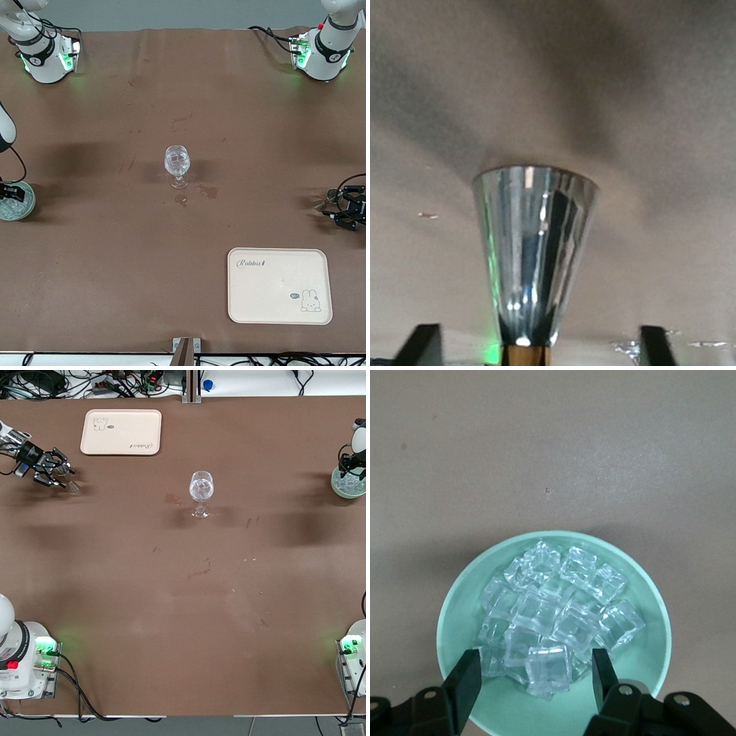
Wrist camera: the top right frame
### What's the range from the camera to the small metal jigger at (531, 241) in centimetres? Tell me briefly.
Looks like 15.2 cm.

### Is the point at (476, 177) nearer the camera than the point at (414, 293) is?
yes

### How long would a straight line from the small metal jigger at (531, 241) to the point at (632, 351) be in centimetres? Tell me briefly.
They're about 49.7 cm apart.

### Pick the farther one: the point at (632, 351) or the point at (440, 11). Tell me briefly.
Looks like the point at (632, 351).

